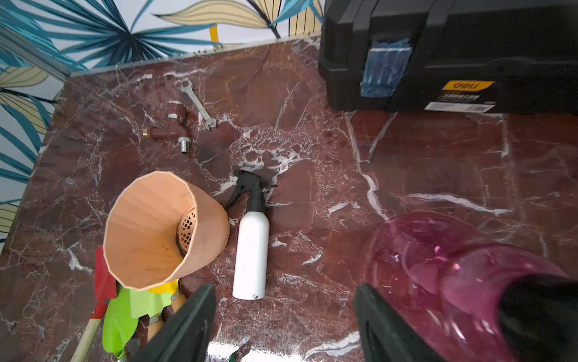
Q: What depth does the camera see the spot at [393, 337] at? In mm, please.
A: roughly 64 mm
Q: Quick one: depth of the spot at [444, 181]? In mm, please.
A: roughly 311 mm
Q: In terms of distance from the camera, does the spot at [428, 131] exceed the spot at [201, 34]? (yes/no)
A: no
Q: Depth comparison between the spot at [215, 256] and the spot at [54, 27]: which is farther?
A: the spot at [54, 27]
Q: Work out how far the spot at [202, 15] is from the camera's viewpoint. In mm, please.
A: roughly 442 mm
